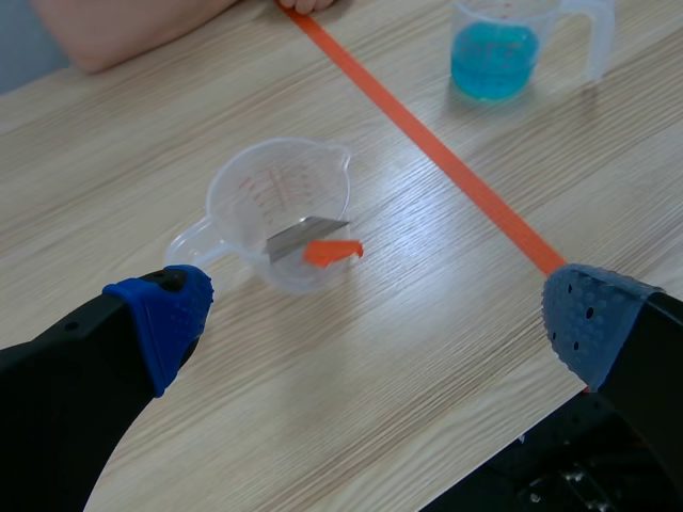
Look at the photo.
The span of the blue liquid seen at (494,58) from edge to edge is 2.9 inches.
The Euclidean distance from the blue liquid seen at (494,58) to the blade seen at (314,228) measures 8.2 inches.
Looking through the camera, the blade seen at (314,228) is about 13.7 inches away.
